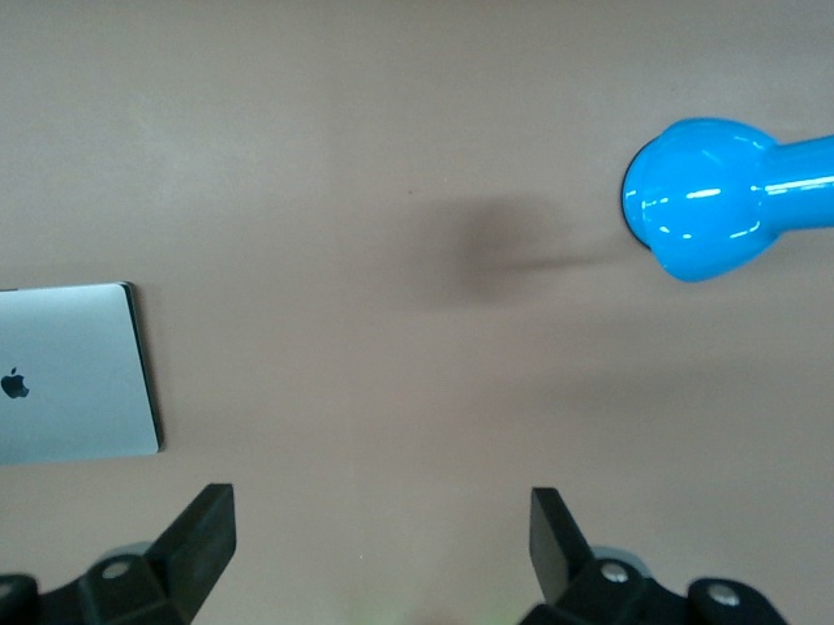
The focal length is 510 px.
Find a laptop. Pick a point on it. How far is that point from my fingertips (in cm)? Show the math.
Where the fingertips would meet: at (387, 497), depth: about 16.4 cm
Laptop: at (76, 400), depth: about 59.4 cm
Forward = object depth - fingertip depth = 59.4 - 16.4 = 43.0 cm
Right of the fingertips: about -39.8 cm
Down from the fingertips: about 4.2 cm
Distance = sqrt(forward^2 + right^2 + down^2) = sqrt(43.0^2 + (-39.8)^2 + 4.2^2) = 58.7 cm
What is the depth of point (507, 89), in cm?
55.3
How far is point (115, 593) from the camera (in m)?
0.10
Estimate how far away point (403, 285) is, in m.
0.59
